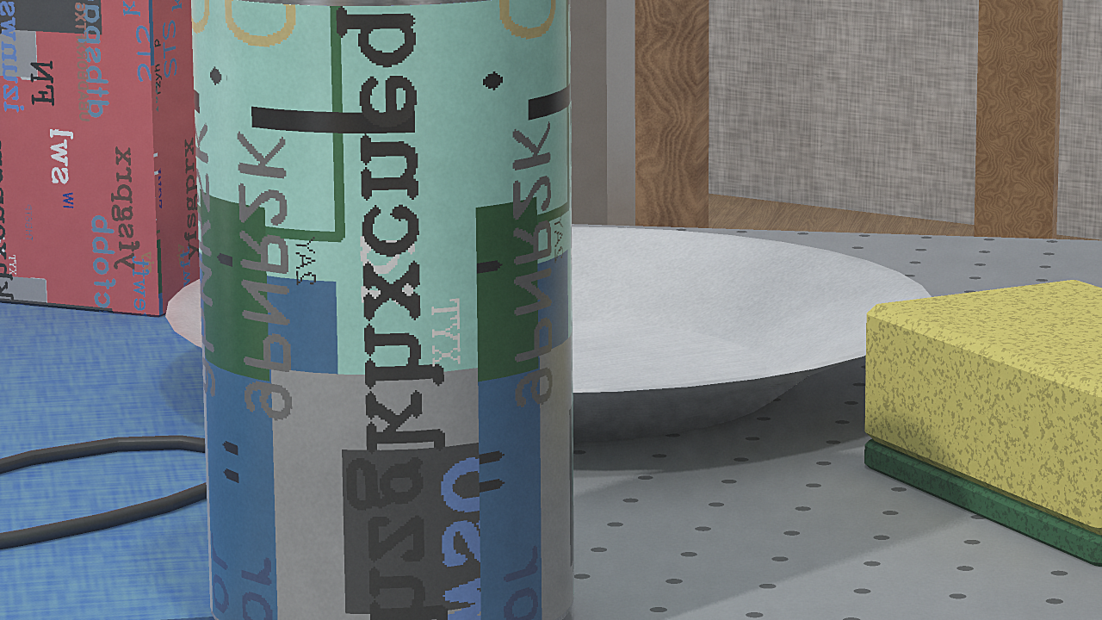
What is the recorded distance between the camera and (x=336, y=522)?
22.10 inches

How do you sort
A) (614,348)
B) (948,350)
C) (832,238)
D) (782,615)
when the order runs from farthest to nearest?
(832,238) → (614,348) → (948,350) → (782,615)

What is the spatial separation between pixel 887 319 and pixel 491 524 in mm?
151

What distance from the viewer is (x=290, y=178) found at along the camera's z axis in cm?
55.1

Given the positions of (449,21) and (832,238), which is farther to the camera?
(832,238)

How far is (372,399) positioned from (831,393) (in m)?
0.232

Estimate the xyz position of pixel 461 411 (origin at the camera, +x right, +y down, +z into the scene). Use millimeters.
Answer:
(-15, 17, 559)

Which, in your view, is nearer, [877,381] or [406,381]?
[406,381]

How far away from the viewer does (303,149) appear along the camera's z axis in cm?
54.8

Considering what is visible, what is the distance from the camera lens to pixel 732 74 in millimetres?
4722

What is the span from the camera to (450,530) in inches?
22.16

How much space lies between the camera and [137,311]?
84.9 centimetres

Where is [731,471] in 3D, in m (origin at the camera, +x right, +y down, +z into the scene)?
(0.039, 0.034, 0.701)

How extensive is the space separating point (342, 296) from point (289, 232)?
0.046 ft

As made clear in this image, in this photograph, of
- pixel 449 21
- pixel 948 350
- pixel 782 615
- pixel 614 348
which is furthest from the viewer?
pixel 614 348

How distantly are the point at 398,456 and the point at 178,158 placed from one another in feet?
1.006

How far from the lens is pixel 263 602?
571mm

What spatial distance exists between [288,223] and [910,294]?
10.15 inches

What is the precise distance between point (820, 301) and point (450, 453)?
0.833 ft

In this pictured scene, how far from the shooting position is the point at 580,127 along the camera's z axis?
338.0 centimetres

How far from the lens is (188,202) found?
856 millimetres

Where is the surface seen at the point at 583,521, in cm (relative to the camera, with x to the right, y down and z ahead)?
(0.7, 4.3, 66.5)
